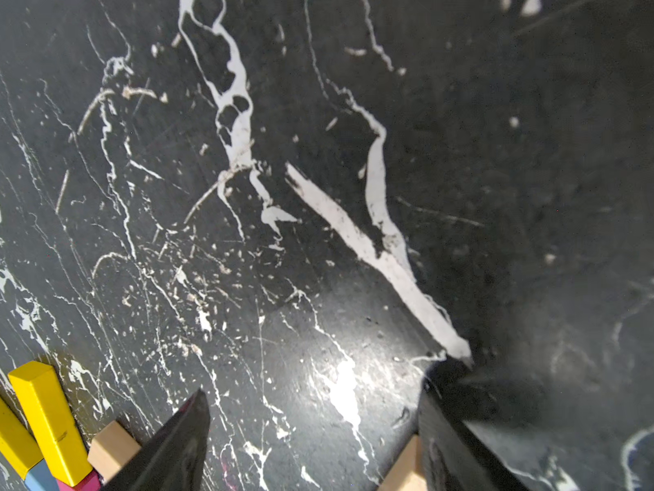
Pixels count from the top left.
Length of the straight line joining point (398, 183) and point (496, 269) in mm?
35 millimeters
Order point (313, 234) and point (94, 174) by distance to the camera: which is closest?
point (313, 234)
What is the distance between the camera and point (398, 183) in mm?
81 millimeters
